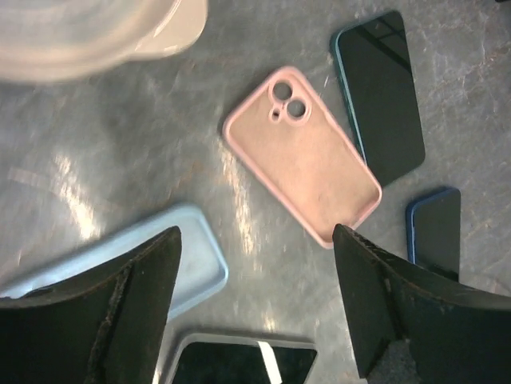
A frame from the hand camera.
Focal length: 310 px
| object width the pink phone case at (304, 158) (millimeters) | 79 |
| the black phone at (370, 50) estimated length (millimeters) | 143 |
